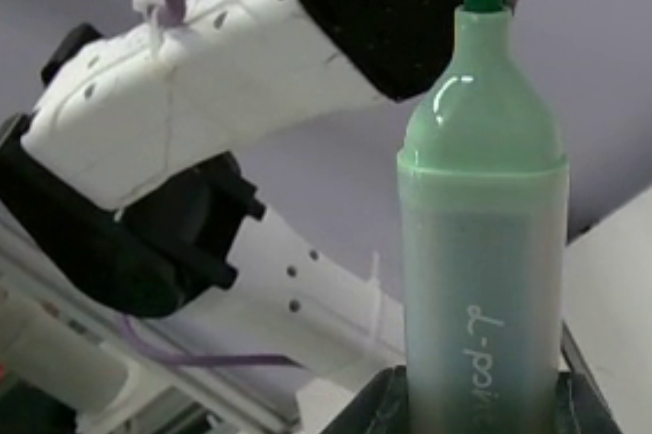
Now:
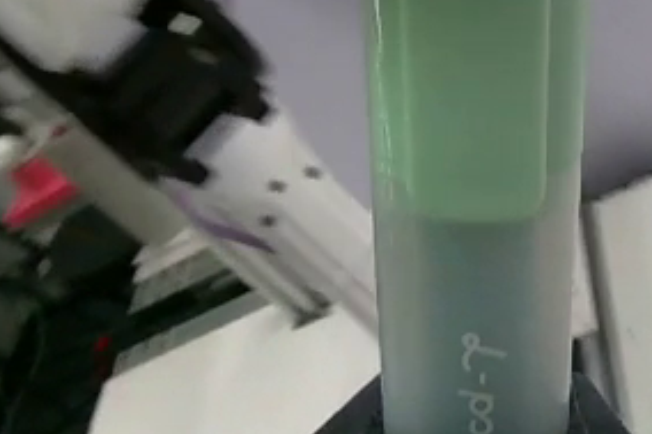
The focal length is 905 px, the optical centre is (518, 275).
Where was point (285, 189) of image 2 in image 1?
[298, 273]
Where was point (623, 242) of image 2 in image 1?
[578, 293]
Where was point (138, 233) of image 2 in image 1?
[73, 402]
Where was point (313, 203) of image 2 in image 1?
[323, 280]
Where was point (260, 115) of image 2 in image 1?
[261, 214]
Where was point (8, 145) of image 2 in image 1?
out of view
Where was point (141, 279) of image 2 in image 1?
out of view
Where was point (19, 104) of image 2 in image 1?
out of view
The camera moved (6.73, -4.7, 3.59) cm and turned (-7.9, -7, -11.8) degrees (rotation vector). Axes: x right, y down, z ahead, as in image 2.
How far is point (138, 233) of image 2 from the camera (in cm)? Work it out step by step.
Same point in image 1: (73, 402)
Lens distortion: small
Corrected for the turn = (73, 402) rotated by (7.9, 7, 11.8) degrees = (201, 196)
Disparity in x = 201 - 138 = 63 px
Pixels from centre = 201 - 518 = -317 px
Depth = (focal length × move right - pixels from centre × move ahead) / disparity = (905 × 6.73 - (-317) × 3.59) / 63 = (6090.65 - (-1138.03)) / 63 = 7228.68 / 63 = 114.7 cm
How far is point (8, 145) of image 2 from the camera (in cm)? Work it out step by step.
Same point in image 1: out of view, so can't triangulate
Estimated depth ≈ 132.8 cm
